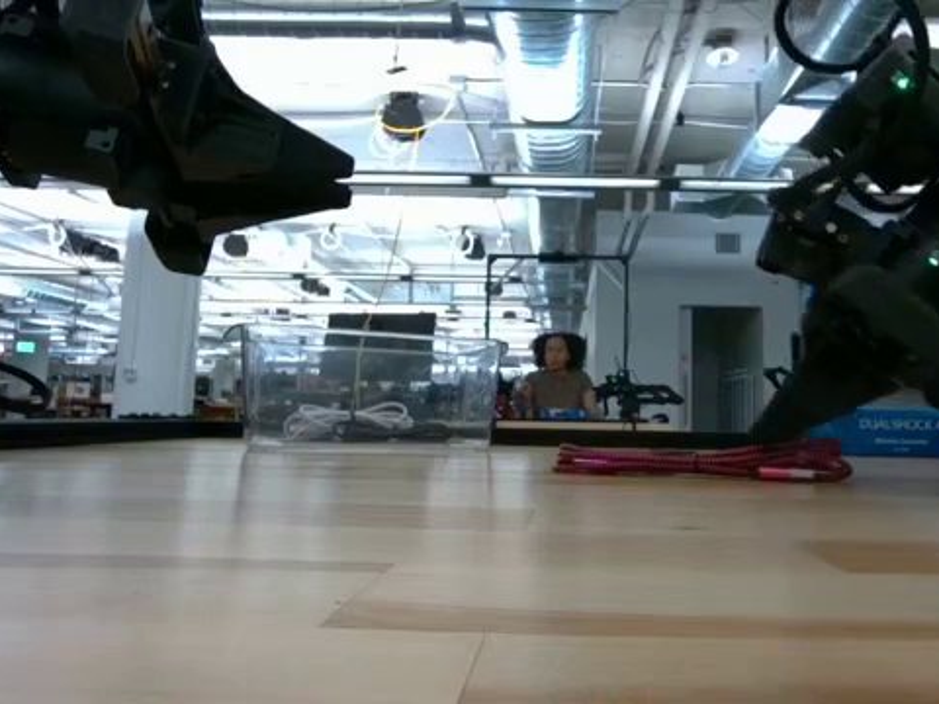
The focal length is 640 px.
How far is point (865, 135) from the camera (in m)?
0.344
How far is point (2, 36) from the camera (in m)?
0.268
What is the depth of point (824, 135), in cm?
36.4
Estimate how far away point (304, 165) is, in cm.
30.3
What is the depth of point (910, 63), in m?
0.338
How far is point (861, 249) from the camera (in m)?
0.349
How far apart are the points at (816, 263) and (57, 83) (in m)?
0.369
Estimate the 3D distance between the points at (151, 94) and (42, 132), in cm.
5.2
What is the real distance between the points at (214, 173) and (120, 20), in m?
0.076
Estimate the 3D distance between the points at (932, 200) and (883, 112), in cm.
5.7
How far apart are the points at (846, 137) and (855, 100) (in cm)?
2.1
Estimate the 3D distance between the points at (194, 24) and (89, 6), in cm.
12.8
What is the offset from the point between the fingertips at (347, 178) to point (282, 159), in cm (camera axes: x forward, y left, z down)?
-3.3, 1.9, 0.0
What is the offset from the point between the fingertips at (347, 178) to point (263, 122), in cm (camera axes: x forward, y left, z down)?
-3.3, 2.8, -1.7
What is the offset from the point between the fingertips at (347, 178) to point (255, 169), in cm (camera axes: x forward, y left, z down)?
-4.0, 2.8, 0.7
